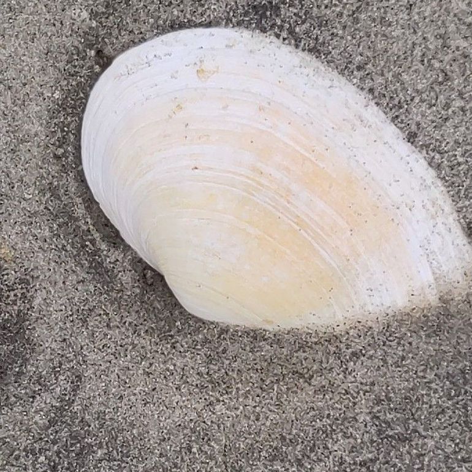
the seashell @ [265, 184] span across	47mm.
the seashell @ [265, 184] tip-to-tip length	70mm.
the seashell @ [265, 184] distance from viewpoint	146mm.
